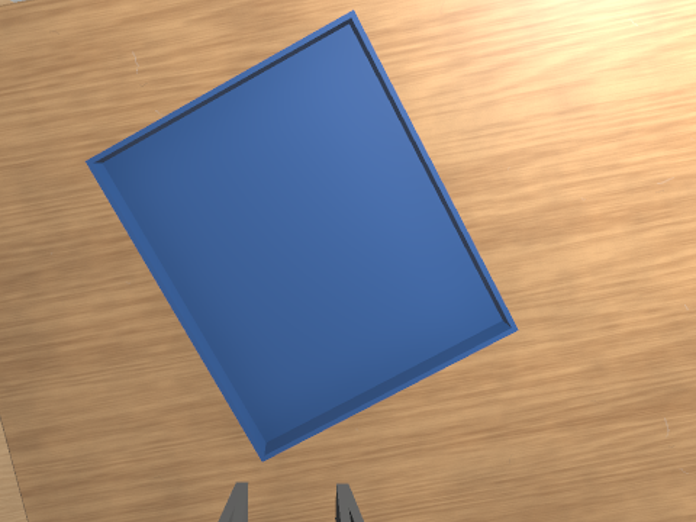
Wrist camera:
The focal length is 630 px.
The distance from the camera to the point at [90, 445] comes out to 50.8 cm.
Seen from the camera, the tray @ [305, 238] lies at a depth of 48.6 cm.
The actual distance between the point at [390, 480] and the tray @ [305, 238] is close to 21.3 cm.
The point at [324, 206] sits 48.3 cm from the camera.
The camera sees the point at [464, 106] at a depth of 48.0 cm.
